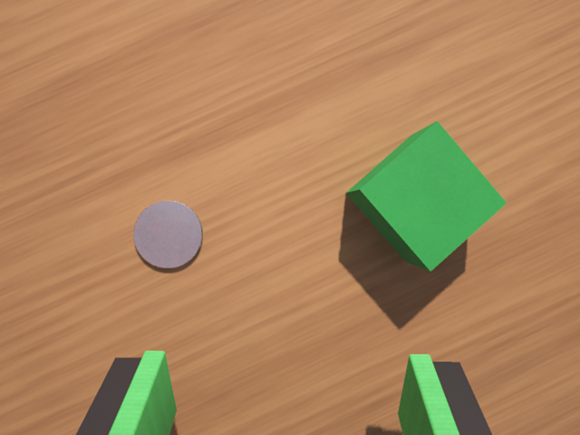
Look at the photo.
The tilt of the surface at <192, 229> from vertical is 90 deg.
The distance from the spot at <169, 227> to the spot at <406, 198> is 77 mm.
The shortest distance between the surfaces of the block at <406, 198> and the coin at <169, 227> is 51 mm.
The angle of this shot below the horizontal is 87 deg.
